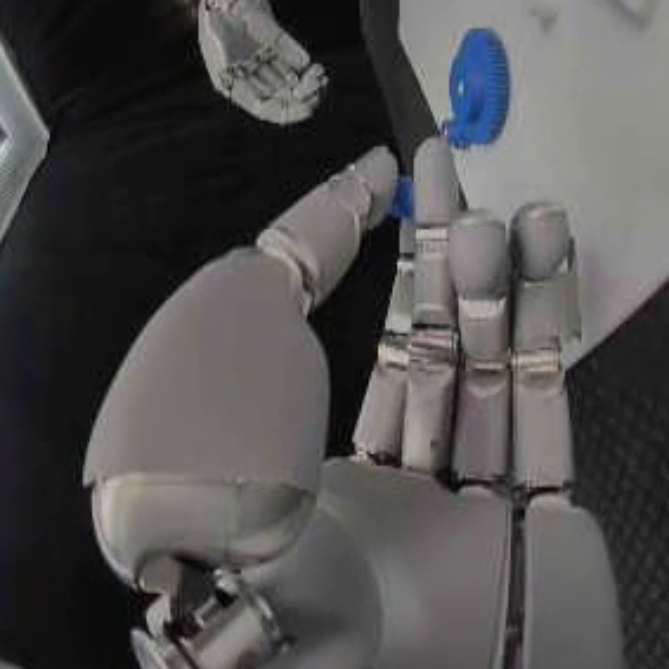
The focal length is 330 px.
**Question:** Please determine how far apart the surface at (514, 178) and the surface at (67, 173) are. Use a full sentence.
**Answer:** The segment joining the surface at (514, 178) and the surface at (67, 173) has a length of 202.6 cm.

**Question:** Measure how far the surface at (615, 204) and the surface at (98, 83) are from each other. Use a full sentence.
**Answer:** The distance separating the surface at (615, 204) and the surface at (98, 83) is roughly 199.5 cm.

**Question:** The surface at (180, 95) from the surface at (93, 128), distance? Use a full sentence.
**Answer:** The real-world distance between the surface at (180, 95) and the surface at (93, 128) is approximately 59.4 cm.

**Question:** Distance of the surface at (67, 173) from the lens? Tell me briefly.
**Answer:** The surface at (67, 173) is at a depth of 129.6 cm.

**Question:** Please report the distance between the lens and the surface at (98, 83). Use a full sentence.
**Answer:** The surface at (98, 83) lies at roughly 118.4 cm from the camera.

**Question:** Range to the surface at (615, 204)? Use a full sentence.
**Answer:** Seen from the camera, the surface at (615, 204) lies at a depth of 9.5 cm.

**Question:** Say the depth of the surface at (516, 190). Use a full sentence.
**Answer:** The picture puts the surface at (516, 190) at a depth of 17.1 cm.

